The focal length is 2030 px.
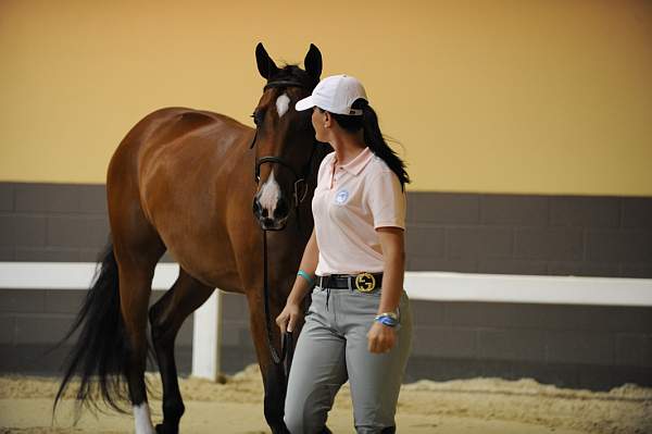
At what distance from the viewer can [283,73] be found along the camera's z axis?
775 cm

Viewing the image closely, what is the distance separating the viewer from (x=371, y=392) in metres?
5.64

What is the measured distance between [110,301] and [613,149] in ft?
12.4

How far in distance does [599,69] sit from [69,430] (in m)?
4.35

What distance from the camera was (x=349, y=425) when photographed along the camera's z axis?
1075 cm

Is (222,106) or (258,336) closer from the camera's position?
(258,336)

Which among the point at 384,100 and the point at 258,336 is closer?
the point at 258,336

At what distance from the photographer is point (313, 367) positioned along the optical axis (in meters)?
5.80

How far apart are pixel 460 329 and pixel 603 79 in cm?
182

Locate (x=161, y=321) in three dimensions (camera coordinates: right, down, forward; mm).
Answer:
(-832, 527, 10281)

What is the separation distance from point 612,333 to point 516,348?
0.61m

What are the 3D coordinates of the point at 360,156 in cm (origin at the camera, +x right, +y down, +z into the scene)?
(10, -18, 589)

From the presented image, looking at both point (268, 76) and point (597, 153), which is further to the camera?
point (597, 153)

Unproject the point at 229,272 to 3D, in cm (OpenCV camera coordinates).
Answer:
(-42, 24, 889)

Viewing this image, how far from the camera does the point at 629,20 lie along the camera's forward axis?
41.3 feet

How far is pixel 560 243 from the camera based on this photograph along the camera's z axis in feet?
42.1

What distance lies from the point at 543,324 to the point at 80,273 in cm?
293

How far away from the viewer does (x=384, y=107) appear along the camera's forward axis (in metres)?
12.9

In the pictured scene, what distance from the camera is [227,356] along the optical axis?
1330 cm

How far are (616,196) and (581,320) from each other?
32.0 inches

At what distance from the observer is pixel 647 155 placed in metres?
12.7
